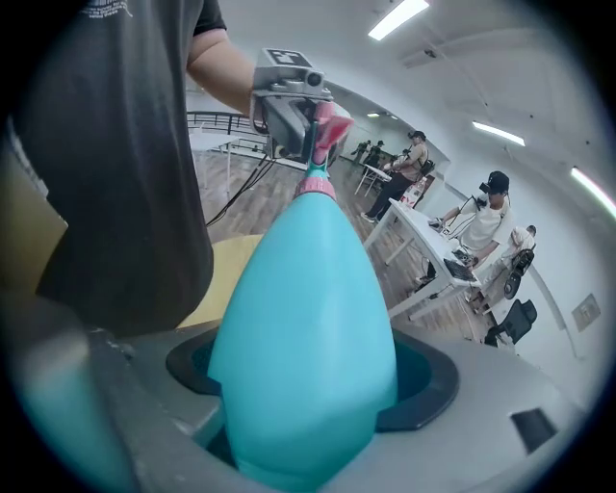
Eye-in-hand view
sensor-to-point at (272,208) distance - 8.1 ft
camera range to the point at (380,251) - 8.2 ft
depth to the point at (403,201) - 4.5 ft
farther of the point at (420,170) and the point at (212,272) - the point at (420,170)
